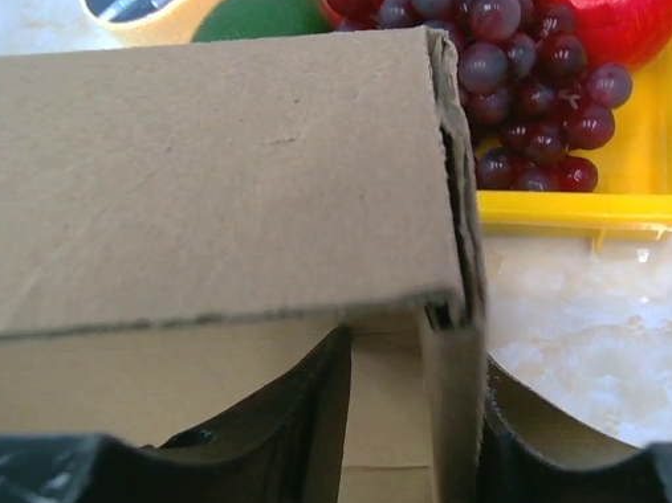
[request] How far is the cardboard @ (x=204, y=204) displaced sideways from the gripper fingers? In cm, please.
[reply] left by 2.8 centimetres
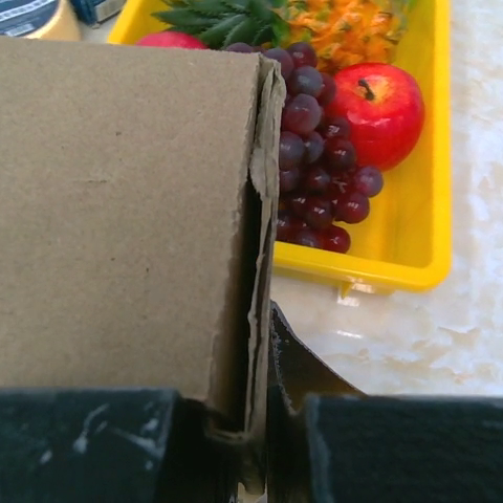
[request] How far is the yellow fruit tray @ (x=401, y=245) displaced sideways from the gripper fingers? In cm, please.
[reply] right by 9.6 centimetres
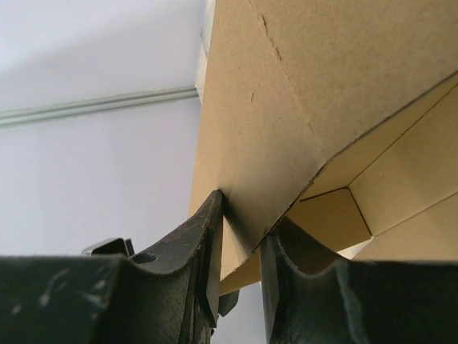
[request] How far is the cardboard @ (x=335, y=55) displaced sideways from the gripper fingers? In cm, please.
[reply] right by 2.3 centimetres
